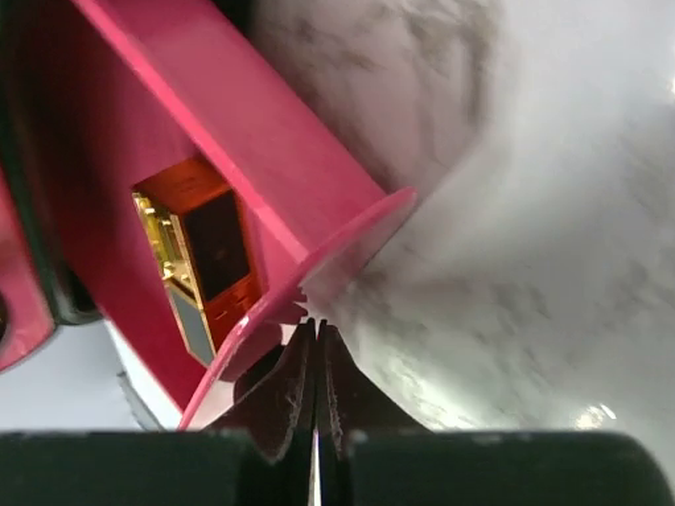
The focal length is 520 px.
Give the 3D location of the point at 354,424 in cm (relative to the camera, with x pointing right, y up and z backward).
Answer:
(0.3, -2.6, -7.9)

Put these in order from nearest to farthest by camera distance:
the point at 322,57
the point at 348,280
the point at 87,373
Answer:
the point at 322,57
the point at 348,280
the point at 87,373

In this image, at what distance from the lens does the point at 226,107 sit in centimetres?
9.7

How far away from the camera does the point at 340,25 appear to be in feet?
0.369

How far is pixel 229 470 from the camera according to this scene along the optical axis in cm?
3.2

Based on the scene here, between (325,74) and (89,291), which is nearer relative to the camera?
(325,74)

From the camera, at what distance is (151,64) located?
0.091 meters

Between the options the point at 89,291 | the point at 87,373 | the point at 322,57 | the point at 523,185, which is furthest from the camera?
the point at 87,373

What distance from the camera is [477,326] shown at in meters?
0.119

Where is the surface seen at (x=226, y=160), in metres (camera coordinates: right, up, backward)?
(-0.019, 0.016, -0.089)

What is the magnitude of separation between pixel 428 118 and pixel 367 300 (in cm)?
6.1

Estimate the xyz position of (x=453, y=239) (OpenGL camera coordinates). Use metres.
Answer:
(0.025, 0.003, -0.114)

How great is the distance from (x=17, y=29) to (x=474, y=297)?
4.20 inches

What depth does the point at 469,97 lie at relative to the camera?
3.77 inches

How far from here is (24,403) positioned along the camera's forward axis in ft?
1.975

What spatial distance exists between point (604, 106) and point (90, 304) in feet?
0.703

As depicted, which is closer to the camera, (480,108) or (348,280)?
(480,108)

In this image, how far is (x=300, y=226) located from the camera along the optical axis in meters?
0.090

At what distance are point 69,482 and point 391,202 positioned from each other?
78 mm

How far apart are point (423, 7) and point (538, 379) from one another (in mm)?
79

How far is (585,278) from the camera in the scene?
0.305 ft

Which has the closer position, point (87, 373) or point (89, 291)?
point (89, 291)
